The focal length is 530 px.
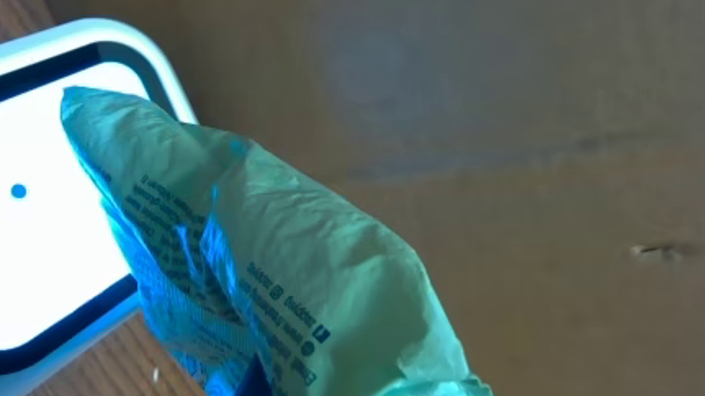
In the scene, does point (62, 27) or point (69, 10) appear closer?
point (62, 27)

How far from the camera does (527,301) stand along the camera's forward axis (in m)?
0.22

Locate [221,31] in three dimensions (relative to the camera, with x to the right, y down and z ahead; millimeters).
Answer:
(-54, -69, 216)

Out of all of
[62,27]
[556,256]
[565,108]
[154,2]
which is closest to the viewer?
[62,27]

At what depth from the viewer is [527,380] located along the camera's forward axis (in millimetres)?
235

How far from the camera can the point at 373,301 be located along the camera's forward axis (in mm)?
76

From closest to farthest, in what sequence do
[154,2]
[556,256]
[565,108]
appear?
[565,108] → [556,256] → [154,2]

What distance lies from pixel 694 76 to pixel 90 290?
0.19m

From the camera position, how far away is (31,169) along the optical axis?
0.14 meters

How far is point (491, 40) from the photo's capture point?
6.98 inches

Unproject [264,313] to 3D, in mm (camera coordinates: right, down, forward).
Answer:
(-13, 16, 76)

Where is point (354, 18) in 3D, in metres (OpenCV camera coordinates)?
(0.001, -0.066, 0.192)

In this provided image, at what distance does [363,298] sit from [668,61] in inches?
5.43

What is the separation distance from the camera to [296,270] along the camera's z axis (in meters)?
0.08

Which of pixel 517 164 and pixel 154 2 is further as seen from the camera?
pixel 154 2

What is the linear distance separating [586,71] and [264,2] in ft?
0.39

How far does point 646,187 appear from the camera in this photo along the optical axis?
0.587 feet

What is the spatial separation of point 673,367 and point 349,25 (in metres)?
0.18

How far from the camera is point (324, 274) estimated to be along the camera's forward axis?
7.7cm

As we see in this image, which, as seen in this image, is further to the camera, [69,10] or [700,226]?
[69,10]

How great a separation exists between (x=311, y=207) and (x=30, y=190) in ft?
0.33

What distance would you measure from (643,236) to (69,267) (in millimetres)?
186

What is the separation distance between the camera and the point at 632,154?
17.6 centimetres
